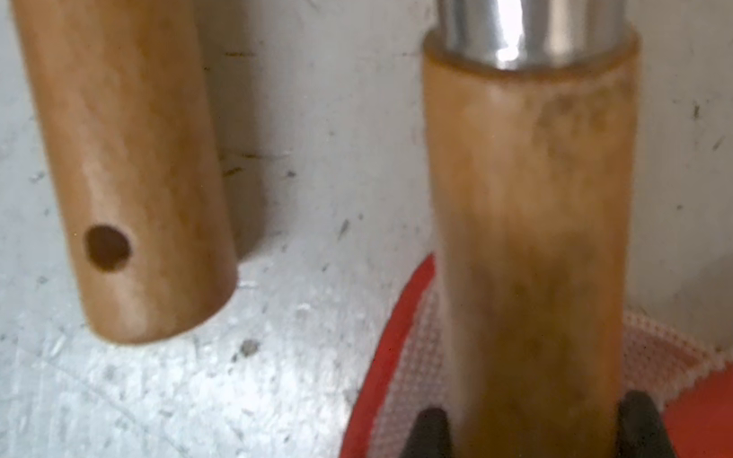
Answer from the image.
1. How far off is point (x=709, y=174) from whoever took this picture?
4.0 inches
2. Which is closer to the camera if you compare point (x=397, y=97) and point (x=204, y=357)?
Point (x=397, y=97)
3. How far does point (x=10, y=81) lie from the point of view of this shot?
4.7 inches
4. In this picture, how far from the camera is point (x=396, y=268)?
4.6 inches
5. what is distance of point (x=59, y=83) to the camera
3.7 inches
